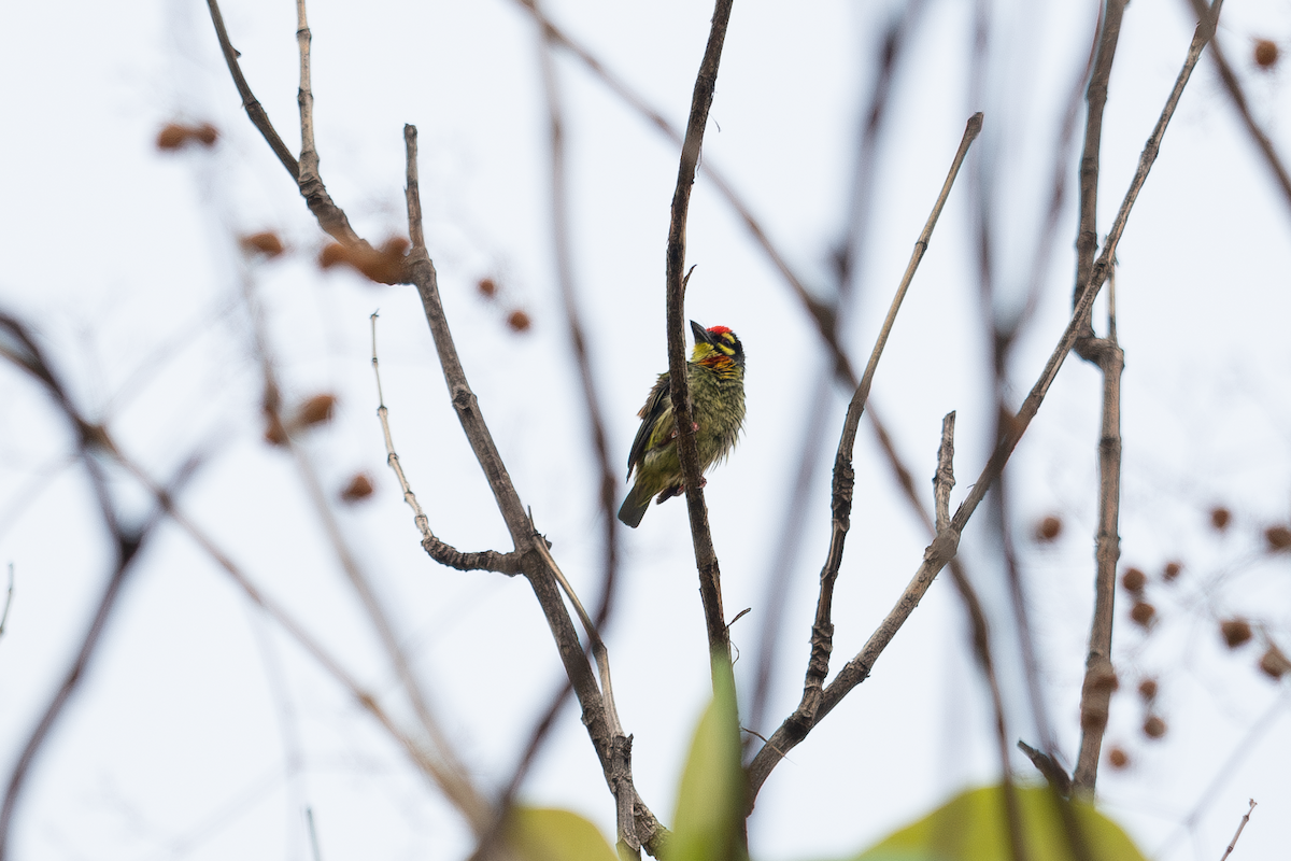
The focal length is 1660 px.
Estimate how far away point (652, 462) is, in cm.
114.7
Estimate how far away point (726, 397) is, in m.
1.18
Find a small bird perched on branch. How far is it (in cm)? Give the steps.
Position in the image: (709, 421)
Opposite edges: (626, 522), (737, 338)
Apparent span = sqrt((737 - 626)^2 + (522 - 338)^2) = 215 px
Actual span: about 15.0 cm
Depth = focal length * actual span / apparent span = 1660 * 15.0 / 215 = 115.8 cm
